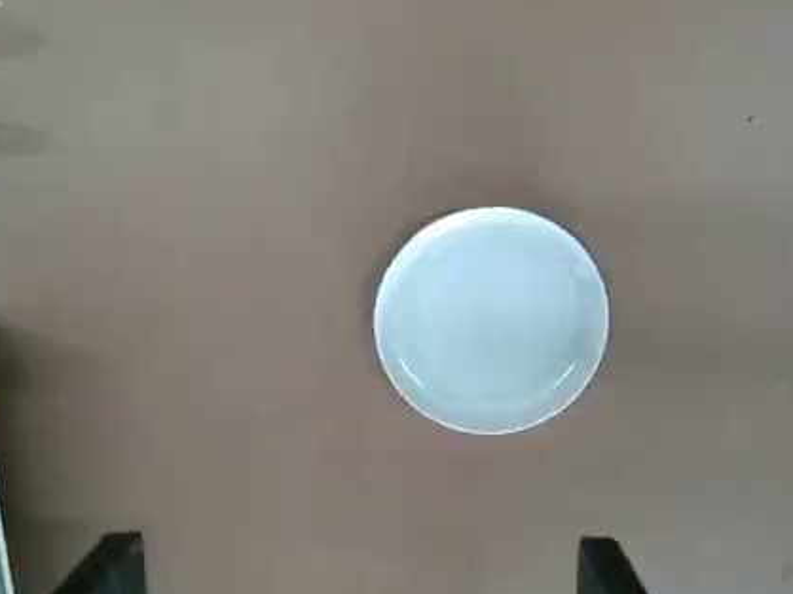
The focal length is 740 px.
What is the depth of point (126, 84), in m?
0.570
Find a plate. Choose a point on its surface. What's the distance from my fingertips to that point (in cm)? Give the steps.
Where the fingertips would meet: at (366, 547), depth ≈ 15.6 cm
Plate: at (492, 302), depth ≈ 59.9 cm
Forward = object depth - fingertip depth = 59.9 - 15.6 = 44.3 cm
Right of the fingertips ≈ 7.9 cm
Down from the fingertips ≈ -5.5 cm
Distance = √(forward² + right² + down²) = √(44.3² + 7.9² + (-5.5)²) = 45.3 cm
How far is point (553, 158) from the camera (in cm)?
58.0
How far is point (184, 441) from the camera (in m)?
0.633
